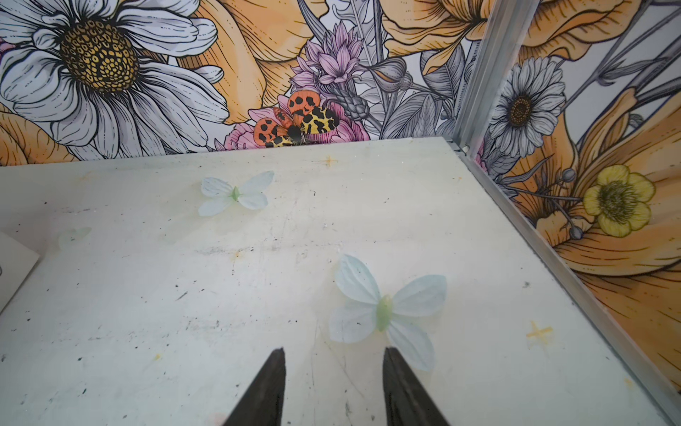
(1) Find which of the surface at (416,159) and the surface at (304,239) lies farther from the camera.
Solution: surface at (416,159)
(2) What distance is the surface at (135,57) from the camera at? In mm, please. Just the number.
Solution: 337
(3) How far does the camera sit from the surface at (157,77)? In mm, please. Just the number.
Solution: 356
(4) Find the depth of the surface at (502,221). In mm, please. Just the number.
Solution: 276
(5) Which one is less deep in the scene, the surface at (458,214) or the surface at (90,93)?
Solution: surface at (458,214)
